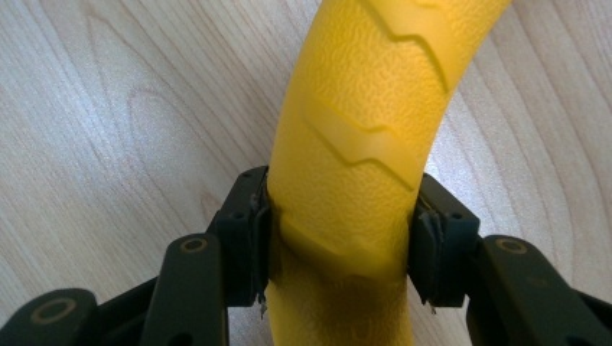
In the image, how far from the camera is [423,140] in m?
0.063

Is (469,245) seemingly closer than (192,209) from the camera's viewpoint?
Yes

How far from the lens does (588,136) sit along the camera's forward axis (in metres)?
0.106

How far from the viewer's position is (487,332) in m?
0.065

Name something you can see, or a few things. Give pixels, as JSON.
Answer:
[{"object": "ring", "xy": [361, 130]}]

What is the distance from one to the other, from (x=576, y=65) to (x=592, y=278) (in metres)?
0.076

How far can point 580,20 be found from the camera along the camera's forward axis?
0.101 metres

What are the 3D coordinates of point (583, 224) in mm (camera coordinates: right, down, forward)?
(99, 18, 111)

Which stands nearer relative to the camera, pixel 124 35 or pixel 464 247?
pixel 464 247

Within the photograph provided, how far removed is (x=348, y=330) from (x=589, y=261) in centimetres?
10.4

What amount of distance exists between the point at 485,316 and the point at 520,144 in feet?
0.223

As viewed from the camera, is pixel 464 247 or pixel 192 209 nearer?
pixel 464 247

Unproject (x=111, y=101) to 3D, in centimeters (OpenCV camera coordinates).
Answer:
(-6.6, -2.4, 10.7)

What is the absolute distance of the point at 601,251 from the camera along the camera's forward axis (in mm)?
112

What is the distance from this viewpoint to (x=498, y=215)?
0.111 meters

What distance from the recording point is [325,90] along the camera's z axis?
0.060m

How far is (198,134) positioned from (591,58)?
133 millimetres

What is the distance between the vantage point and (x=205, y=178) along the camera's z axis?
110mm
